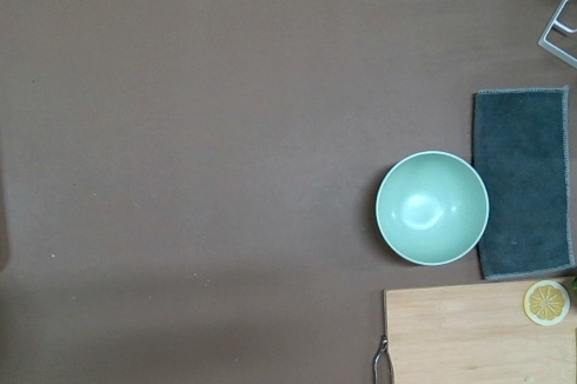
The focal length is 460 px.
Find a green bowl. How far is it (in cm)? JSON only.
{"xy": [431, 209], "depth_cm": 57.2}
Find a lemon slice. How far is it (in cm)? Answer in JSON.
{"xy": [548, 303], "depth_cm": 57.4}
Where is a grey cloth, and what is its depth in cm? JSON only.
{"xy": [521, 181], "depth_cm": 57.9}
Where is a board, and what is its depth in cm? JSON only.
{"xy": [504, 376], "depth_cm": 57.9}
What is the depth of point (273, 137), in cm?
57.8
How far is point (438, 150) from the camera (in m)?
0.580
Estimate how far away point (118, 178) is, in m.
0.577
